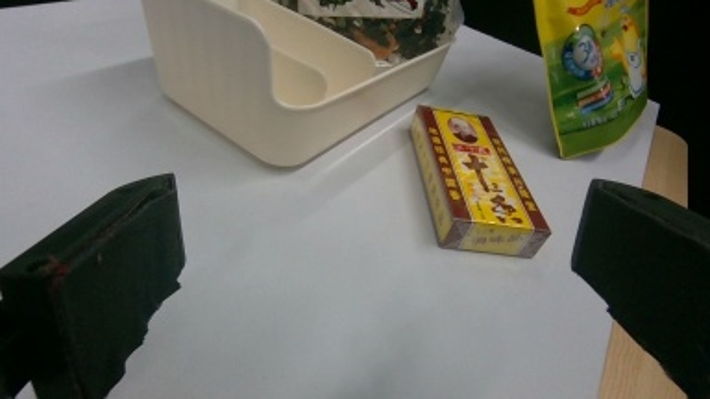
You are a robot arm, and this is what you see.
the box at (489, 218) aperture needed (centimeters) = 6.4
dist the box at (489, 218) to the white bin at (309, 98) (centimeters) = 12.2
the white bin at (309, 98) depth estimate (centimeters) = 23.6
